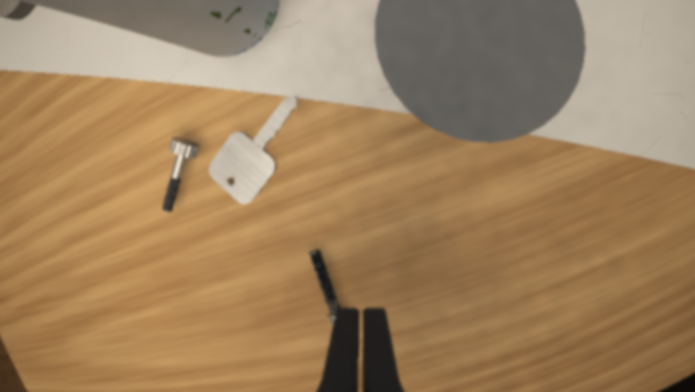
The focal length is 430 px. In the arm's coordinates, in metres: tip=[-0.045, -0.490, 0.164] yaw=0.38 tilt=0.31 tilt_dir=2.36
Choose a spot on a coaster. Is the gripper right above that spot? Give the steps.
Coaster: at (481, 37)
Going straight down, the gripper lands at: (385, 246)
Error right in the image ≈ 0.042 m
Error up in the image ≈ 0.094 m
Image right, in the arm's axes = (cos(yaw), sin(yaw)) = (cos(0.38), sin(0.38)) = (0.929, 0.371)
Image up, in the arm's axes = (-sin(yaw), cos(yaw)) = (-0.371, 0.929)
Move = error right × image right + error up × image up = 0.042 × (0.929, 0.371) + 0.094 × (-0.371, 0.929) = (0.004, 0.103) m
Goal = tip + move = (-0.045, -0.490) + (0.004, 0.103) = (-0.041, -0.387) m
Length of the move = √(0.004² + 0.103²) = 0.103 m
Lined up (within 0.02 m)? 0.103 ≥ 0.02, so no
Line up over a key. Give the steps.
Key: at (249, 158)
Going straight down, the gripper lands at: (385, 246)
Error right in the image ≈ -0.062 m
Error up in the image ≈ 0.041 m
Image right, in the arm's axes = (cos(yaw), sin(yaw)) = (cos(0.38), sin(0.38)) = (0.929, 0.371)
Image up, in the arm's axes = (-sin(yaw), cos(yaw)) = (-0.371, 0.929)
Move = error right × image right + error up × image up = -0.062 × (0.929, 0.371) + 0.041 × (-0.371, 0.929) = (-0.073, 0.015) m
Goal = tip + move = (-0.045, -0.490) + (-0.073, 0.015) = (-0.118, -0.475) m
Length of the move = √((-0.073)² + 0.015²) = 0.075 m
Lined up already (within 0.02 m)? 0.075 ≥ 0.02, so no
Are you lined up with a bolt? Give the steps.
Bolt: at (325, 283)
Going straight down, the gripper lands at: (385, 246)
Error right in the image ≈ -0.027 m
Error up in the image ≈ -0.017 m
Image right, in the arm's axes = (cos(yaw), sin(yaw)) = (cos(0.38), sin(0.38)) = (0.929, 0.371)
Image up, in the arm's axes = (-sin(yaw), cos(yaw)) = (-0.371, 0.929)
Move = error right × image right + error up × image up = -0.027 × (0.929, 0.371) + (-0.017) × (-0.371, 0.929) = (-0.019, -0.026) m
Goal = tip + move = (-0.045, -0.490) + (-0.019, -0.026) = (-0.064, -0.516) m
Length of the move = √((-0.019)² + (-0.026)²) = 0.032 m
Lined up (within 0.02 m)? 0.032 ≥ 0.02, so no
